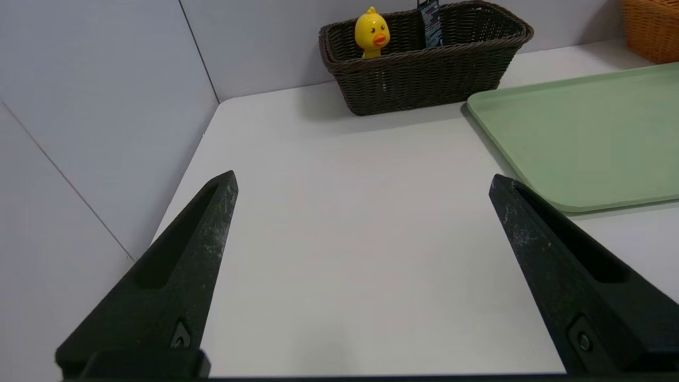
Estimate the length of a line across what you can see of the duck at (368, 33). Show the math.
Physical size ~ 5.2 cm
Opposite edges: (355, 39), (387, 26)
Size in pixels = sqrt((387 - 355)**2 + (39 - 26)**2) = 35 px
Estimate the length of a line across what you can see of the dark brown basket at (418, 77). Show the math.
Physical size ~ 26.4 cm
Opposite edges: (329, 72), (526, 41)
Size in pixels = sqrt((526 - 329)**2 + (72 - 41)**2) = 199 px
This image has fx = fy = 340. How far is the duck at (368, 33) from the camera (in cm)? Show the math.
Distance from the camera = focal length * physical size / size in pixels = 340 * 5.2 / 35 = 50.5 cm
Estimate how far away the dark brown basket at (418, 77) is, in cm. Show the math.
Distance from the camera = focal length * physical size / size in pixels = 340 * 26.4 / 199 = 45.1 cm
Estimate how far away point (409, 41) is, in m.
0.616
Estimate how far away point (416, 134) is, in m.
0.487
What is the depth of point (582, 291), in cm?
7.7
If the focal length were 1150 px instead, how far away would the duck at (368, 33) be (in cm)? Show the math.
Distance from the camera = focal length * physical size / size in pixels = 1150 * 5.2 / 35 = 170.9 cm
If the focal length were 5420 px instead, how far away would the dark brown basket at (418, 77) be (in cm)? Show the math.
Distance from the camera = focal length * physical size / size in pixels = 5420 * 26.4 / 199 = 719.0 cm
